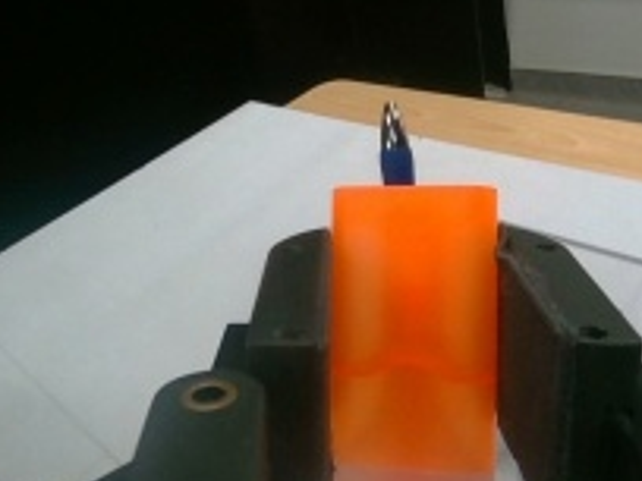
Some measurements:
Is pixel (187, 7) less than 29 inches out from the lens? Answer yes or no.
No
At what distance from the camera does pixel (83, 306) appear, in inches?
~16.9 inches
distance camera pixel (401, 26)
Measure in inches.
~55.2 inches
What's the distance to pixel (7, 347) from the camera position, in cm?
~41.2 centimetres
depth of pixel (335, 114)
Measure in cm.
~61.1 centimetres
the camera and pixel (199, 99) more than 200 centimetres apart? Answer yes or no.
No
